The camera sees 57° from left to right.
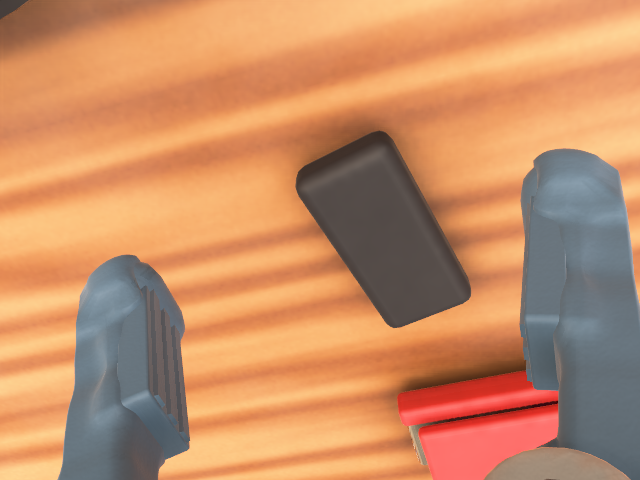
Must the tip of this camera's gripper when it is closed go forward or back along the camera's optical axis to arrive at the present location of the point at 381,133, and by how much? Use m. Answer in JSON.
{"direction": "forward", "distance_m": 0.027}

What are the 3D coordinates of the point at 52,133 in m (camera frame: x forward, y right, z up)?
(0.156, -0.070, 0.028)

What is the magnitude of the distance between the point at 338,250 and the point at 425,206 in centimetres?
2.6

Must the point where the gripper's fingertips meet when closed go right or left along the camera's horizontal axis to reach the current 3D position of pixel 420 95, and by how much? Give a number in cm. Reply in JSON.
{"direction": "right", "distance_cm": 2.1}

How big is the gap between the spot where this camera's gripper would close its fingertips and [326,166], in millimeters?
34

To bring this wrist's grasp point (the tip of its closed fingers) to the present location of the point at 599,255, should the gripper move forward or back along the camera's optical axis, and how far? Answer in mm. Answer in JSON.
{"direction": "back", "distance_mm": 33}

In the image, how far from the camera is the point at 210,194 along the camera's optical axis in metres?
0.167

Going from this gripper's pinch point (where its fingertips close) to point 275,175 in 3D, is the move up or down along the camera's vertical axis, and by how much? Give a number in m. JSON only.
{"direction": "up", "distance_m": 0.019}

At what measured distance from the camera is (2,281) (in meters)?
0.187

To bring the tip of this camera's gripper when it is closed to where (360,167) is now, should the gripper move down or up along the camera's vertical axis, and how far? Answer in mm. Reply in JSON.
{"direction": "up", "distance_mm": 19}

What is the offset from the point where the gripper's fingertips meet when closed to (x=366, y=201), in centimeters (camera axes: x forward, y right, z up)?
(3.0, 0.8, 1.1)

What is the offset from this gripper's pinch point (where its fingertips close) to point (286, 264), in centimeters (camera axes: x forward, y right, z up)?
(5.8, -1.4, -0.6)

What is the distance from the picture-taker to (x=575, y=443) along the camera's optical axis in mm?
68

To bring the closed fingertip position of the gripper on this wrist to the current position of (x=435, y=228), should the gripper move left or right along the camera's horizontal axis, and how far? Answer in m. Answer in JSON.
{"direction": "right", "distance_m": 0.027}

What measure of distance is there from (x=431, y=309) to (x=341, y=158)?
0.181 feet

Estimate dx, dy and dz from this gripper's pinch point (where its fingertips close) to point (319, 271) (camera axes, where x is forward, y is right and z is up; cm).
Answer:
(5.9, -0.4, -0.8)

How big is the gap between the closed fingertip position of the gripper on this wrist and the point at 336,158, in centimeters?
3.5

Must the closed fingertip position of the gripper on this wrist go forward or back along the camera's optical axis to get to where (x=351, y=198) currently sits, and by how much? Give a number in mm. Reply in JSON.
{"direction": "forward", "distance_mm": 30}

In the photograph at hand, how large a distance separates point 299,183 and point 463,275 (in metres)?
0.056

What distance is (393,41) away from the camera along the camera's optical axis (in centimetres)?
14.1
